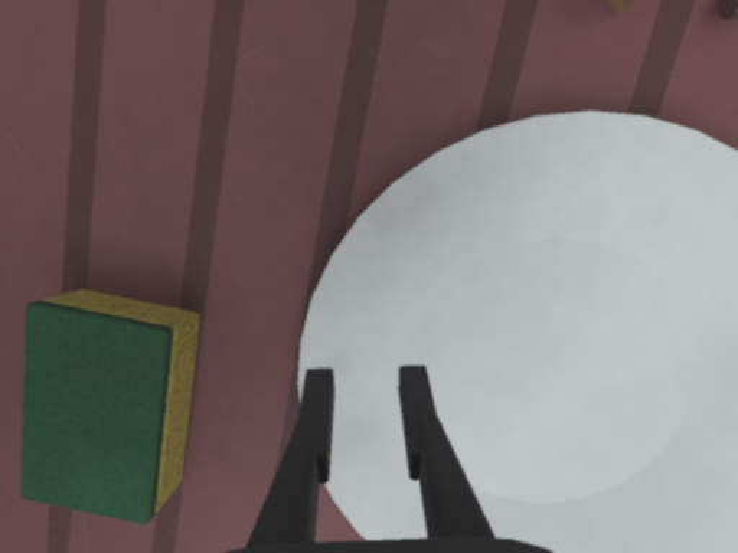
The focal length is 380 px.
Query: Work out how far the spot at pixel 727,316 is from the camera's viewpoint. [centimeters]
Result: 15.9
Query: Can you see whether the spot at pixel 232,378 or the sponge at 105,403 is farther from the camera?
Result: spot at pixel 232,378
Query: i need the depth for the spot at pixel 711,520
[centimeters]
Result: 16.8
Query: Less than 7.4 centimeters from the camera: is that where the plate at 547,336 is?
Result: No
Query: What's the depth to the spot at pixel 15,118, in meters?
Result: 0.171
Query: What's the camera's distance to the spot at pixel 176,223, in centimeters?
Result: 17.5
